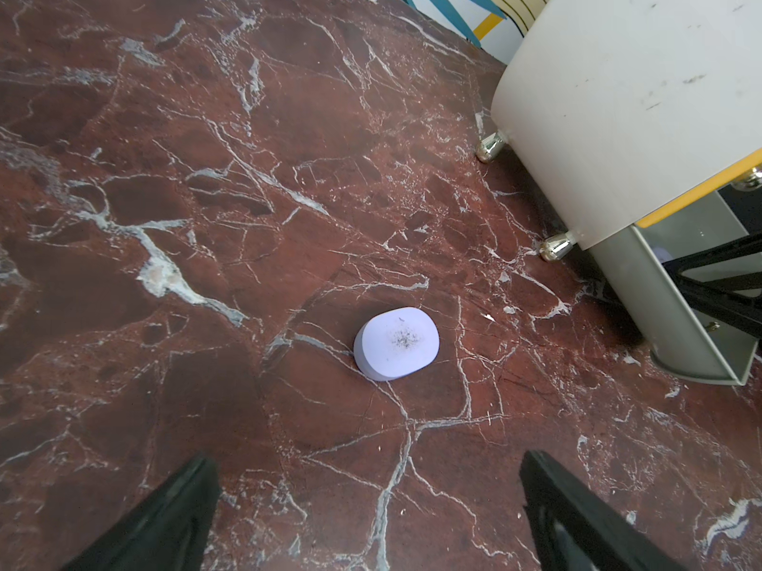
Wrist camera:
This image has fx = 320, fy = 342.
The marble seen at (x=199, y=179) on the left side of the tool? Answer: Yes
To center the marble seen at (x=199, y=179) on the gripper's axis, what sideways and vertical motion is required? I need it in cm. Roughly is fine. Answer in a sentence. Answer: Aligning the claw with the marble seen at (x=199, y=179) in the gripper's own frame takes 12 cm to the left and 5 cm up.
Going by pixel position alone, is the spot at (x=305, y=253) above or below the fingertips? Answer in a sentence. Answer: The spot at (x=305, y=253) appears above the fingertips in the image.
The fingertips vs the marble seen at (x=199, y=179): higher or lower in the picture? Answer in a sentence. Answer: In the picture, the fingertips appear lower than the marble seen at (x=199, y=179).
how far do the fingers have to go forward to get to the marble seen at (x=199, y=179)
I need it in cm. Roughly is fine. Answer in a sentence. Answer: For the fingertips to be even with the marble seen at (x=199, y=179), the arm must advance 17 cm.
